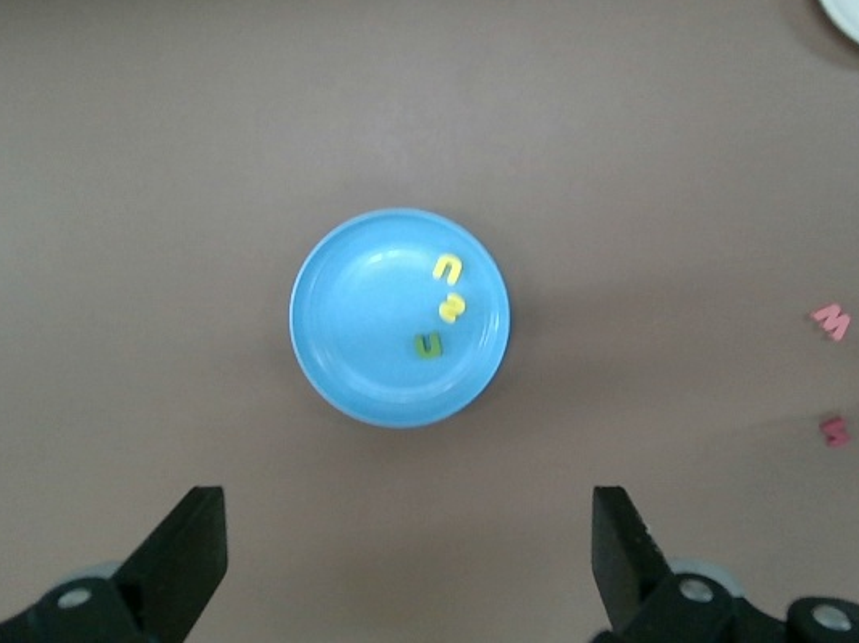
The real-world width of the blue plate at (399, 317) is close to 19.7 cm.
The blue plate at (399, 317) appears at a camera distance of 57.9 cm.
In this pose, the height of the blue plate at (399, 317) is 2.0 cm.
